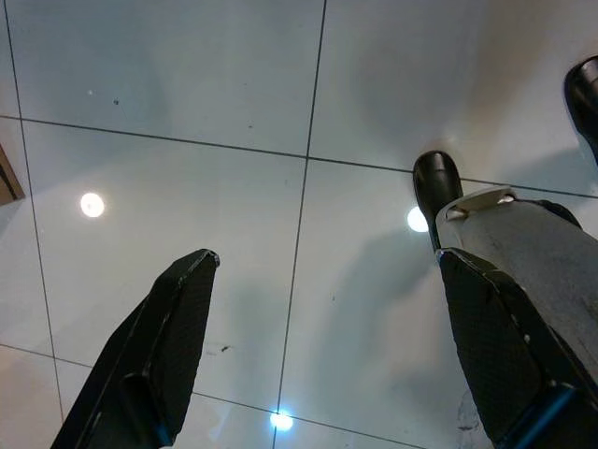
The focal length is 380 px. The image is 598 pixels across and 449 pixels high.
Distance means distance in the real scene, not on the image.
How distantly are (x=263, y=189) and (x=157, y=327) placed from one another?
2.000 feet

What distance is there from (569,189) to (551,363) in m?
0.63

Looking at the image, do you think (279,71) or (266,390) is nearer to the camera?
(279,71)

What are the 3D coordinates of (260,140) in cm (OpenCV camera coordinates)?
(-7.0, -13.8, 64.8)

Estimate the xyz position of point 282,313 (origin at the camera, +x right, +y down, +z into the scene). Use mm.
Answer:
(-38, 183, 760)

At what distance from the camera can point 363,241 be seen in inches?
26.67

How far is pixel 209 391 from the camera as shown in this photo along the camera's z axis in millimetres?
855

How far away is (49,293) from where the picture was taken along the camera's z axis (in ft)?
2.80

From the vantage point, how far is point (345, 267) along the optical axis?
2.299ft

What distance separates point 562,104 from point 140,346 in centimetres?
65.9

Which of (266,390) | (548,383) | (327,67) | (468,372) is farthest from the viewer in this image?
(266,390)

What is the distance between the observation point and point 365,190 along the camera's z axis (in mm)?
649

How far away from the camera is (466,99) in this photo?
1.880 feet

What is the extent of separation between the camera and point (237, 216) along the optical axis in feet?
2.30

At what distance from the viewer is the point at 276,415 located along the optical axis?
854 millimetres

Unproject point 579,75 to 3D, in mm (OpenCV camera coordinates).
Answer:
(391, -206, 530)

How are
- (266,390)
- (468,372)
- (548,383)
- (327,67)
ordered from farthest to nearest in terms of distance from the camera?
(266,390), (327,67), (468,372), (548,383)

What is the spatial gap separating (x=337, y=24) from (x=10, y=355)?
1036 millimetres

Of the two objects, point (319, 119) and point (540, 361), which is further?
point (319, 119)

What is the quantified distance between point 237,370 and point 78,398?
825 millimetres

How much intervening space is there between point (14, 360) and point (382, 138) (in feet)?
3.26

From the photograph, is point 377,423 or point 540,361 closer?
point 540,361

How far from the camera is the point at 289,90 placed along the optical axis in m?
0.62
